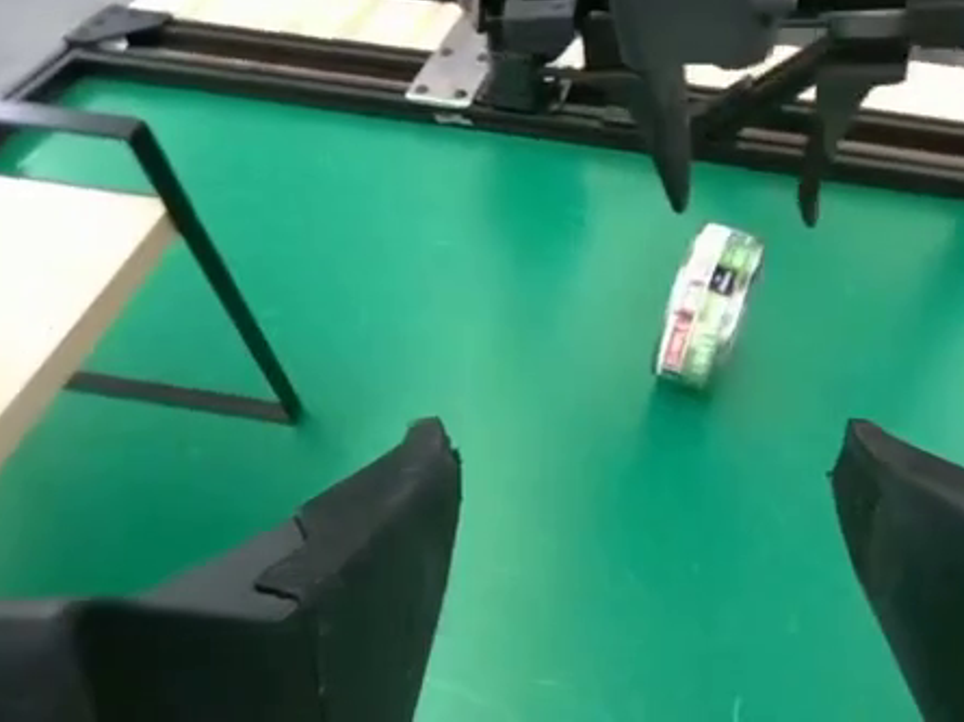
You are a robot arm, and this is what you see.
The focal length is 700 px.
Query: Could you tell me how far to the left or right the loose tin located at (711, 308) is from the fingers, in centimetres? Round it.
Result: right: 5
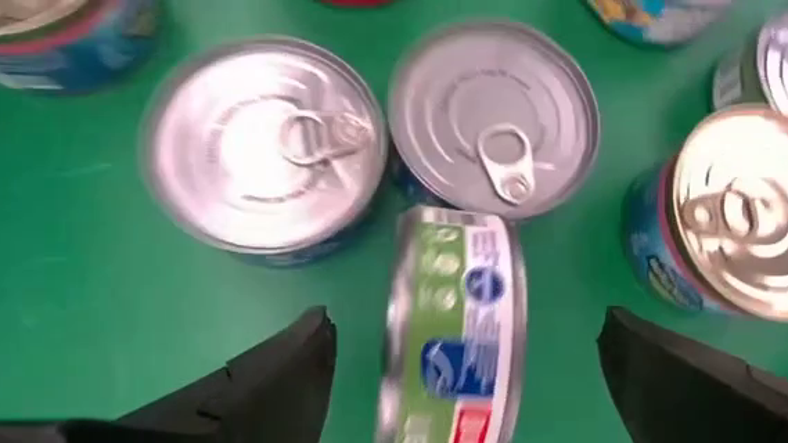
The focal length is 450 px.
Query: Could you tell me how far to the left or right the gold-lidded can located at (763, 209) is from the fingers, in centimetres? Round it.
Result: right: 13
